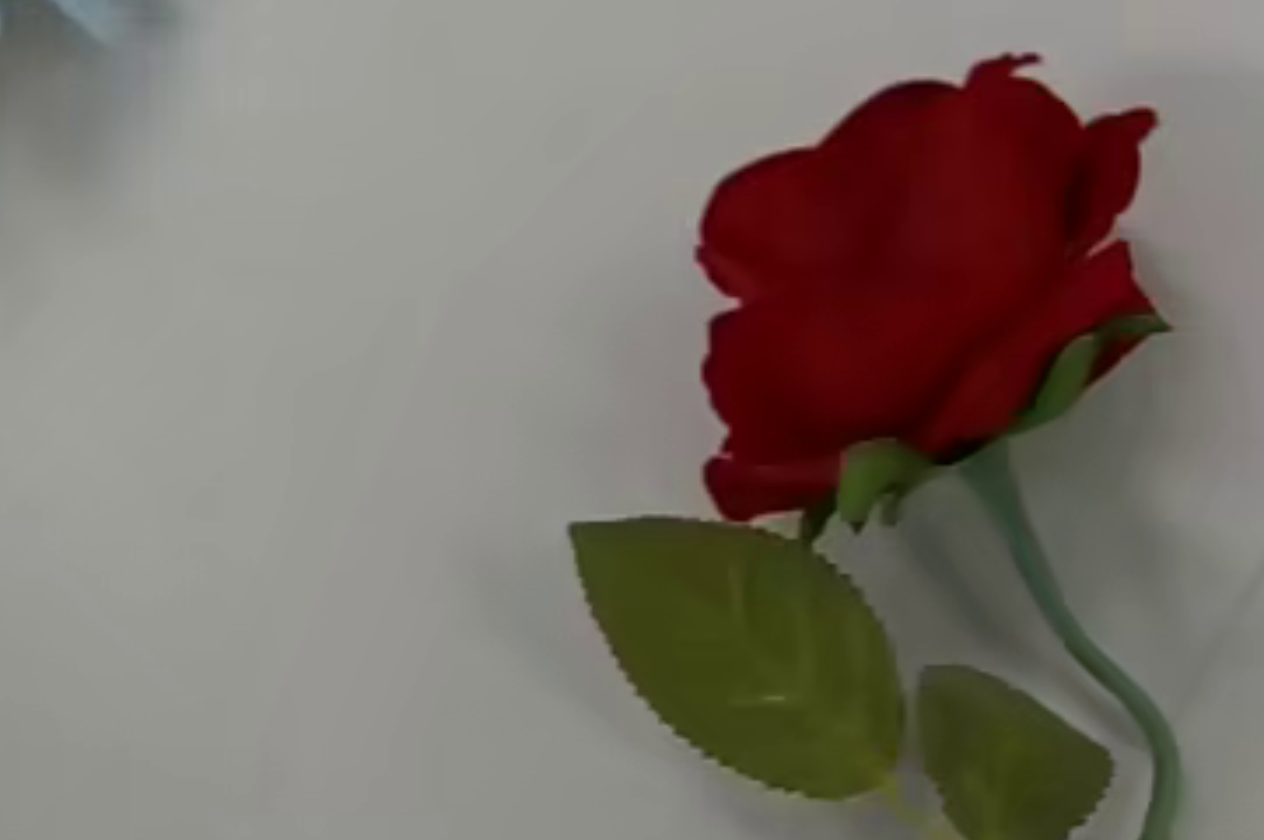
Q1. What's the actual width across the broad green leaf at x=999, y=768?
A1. 3.3 centimetres

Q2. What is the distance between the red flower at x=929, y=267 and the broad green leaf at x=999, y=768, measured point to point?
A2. 8.3 centimetres

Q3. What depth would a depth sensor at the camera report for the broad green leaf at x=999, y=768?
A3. 22.7 centimetres

